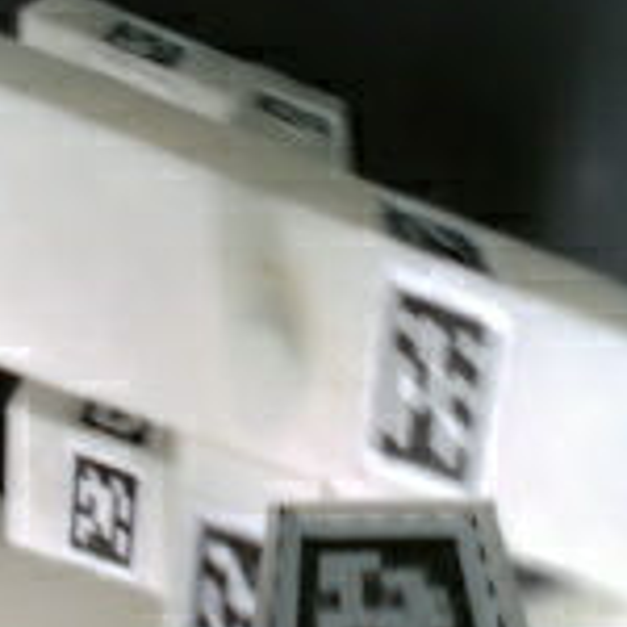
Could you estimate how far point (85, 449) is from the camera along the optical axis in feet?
0.682

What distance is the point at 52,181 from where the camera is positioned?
0.122m

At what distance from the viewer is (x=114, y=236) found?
0.124 metres

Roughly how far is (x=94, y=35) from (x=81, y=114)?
0.078m

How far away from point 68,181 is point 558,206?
16.3 centimetres

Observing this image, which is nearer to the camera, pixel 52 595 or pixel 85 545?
pixel 52 595

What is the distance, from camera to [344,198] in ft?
0.446

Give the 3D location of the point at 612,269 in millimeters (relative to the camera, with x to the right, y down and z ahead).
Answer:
(104, -9, 226)

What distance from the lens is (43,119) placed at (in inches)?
4.75

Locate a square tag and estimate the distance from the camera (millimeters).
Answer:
(436,378), 128 millimeters

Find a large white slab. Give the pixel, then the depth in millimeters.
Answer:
[198, 252], 124 millimeters

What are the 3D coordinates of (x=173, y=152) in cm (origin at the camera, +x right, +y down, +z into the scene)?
(-2.6, -1.7, 12.3)

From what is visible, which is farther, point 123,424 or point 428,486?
point 123,424

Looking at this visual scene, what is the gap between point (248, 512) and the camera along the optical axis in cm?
13.4

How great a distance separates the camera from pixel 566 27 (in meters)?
0.214

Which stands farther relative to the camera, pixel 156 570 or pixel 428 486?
pixel 156 570

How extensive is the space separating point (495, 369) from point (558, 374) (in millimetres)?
12

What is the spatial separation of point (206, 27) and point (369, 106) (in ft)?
0.181

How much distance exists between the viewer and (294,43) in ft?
0.714
